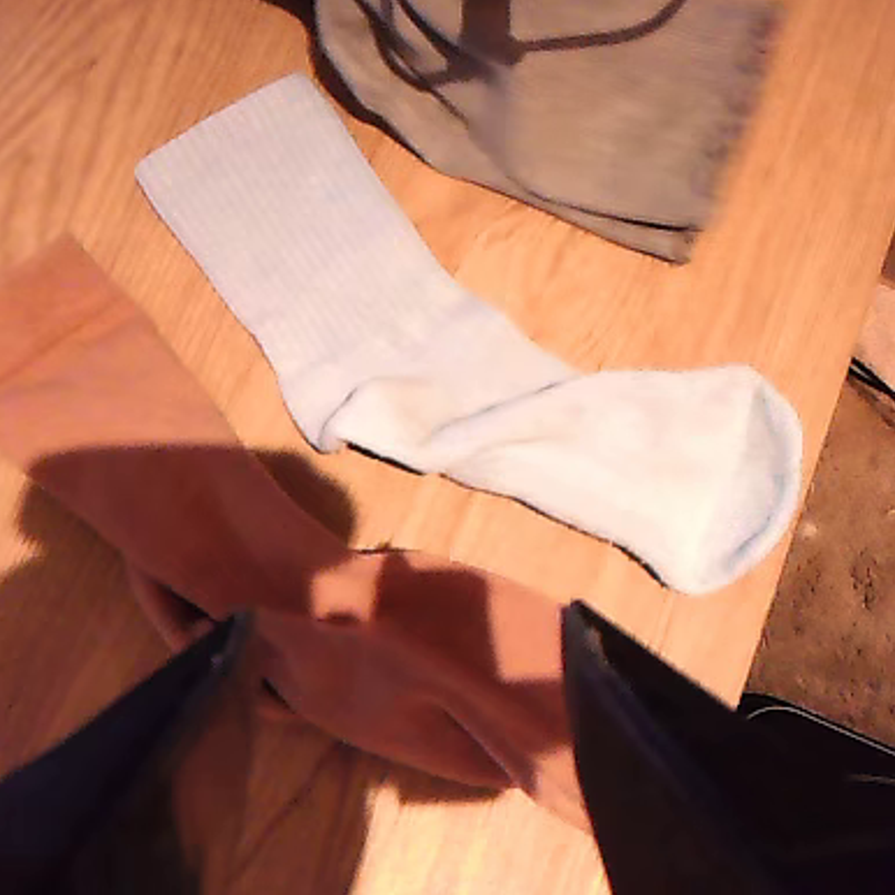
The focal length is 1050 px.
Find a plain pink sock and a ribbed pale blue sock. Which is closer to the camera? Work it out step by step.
Plain pink sock: pixel (151, 471), depth ≈ 30.1 cm
Ribbed pale blue sock: pixel (427, 365), depth ≈ 33.7 cm
Compare the depths: 30.1 < 33.7
Closer to the camera: plain pink sock
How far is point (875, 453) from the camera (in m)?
1.118
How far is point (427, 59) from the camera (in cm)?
36.2
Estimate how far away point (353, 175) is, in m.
0.359
